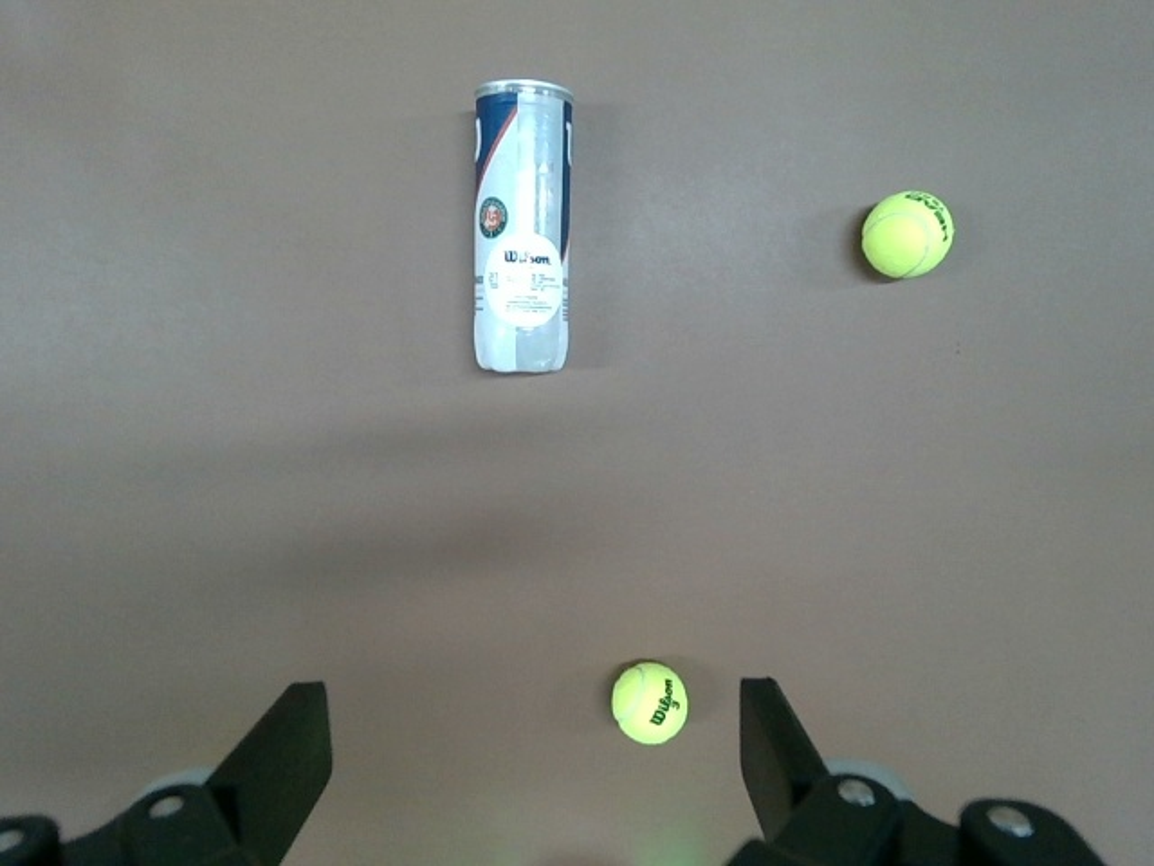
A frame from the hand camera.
1. Scanning the photo from its left edge to its right, does the centre come before or after the tennis ball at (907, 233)?
A) before
B) after
A
2. In photo terms, if a rope tied to the tennis ball is pulled rightwards, does the tennis ball move toward the centre or away from the centre?
A) toward the centre
B) away from the centre
B
